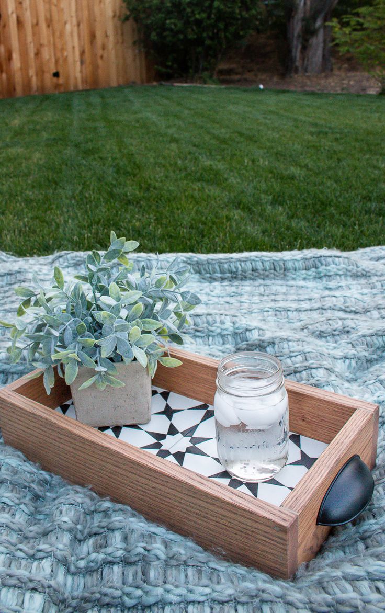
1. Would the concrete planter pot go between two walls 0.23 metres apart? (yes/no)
yes
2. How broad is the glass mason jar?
0.078 metres
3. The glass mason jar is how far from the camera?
0.922 metres
